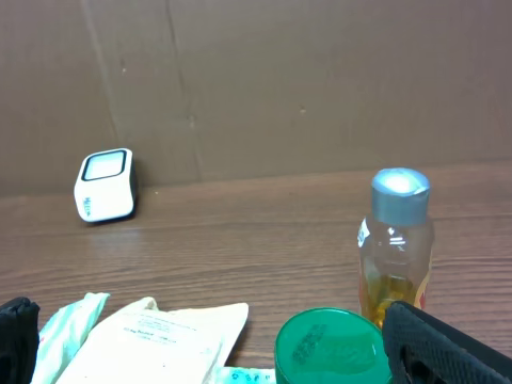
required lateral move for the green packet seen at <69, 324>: Left
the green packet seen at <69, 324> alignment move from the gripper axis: Left 13.3 cm and down 16.5 cm
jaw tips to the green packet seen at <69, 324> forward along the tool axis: 15.7 cm
